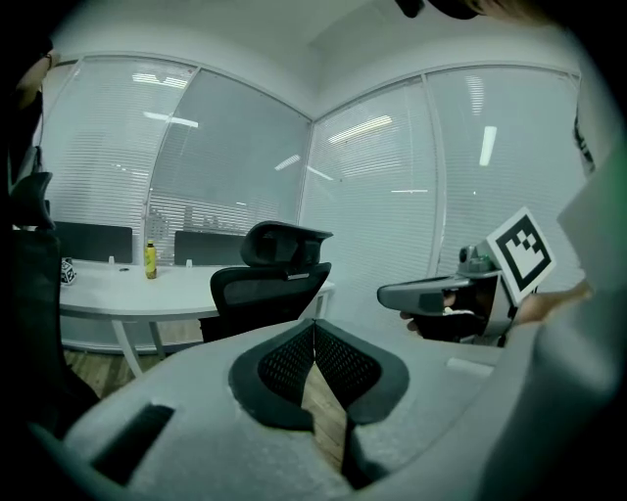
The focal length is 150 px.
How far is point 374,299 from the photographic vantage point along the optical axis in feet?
2.823

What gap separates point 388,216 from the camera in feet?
2.727

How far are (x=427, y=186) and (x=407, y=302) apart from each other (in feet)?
2.860

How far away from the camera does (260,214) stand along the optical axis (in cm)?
120.1

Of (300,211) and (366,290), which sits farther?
(300,211)

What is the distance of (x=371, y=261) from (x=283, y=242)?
633 mm

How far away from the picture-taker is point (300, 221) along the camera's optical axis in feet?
4.707

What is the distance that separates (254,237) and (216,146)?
1021 mm

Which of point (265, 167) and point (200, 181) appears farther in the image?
point (265, 167)

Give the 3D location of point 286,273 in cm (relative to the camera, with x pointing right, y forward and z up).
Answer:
(-9.0, 46.7, -8.3)

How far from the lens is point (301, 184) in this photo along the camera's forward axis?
143.9 centimetres

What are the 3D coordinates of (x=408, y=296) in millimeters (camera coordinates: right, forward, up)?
(80, 111, -41)

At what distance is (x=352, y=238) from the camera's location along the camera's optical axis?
1009mm

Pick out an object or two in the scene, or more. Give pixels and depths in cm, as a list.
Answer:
- chair (269, 285): 47.9 cm

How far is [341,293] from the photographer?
1.040 metres

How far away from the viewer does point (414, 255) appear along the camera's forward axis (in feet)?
2.344

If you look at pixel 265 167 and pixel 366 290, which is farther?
pixel 265 167

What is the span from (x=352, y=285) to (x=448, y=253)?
61.2 cm
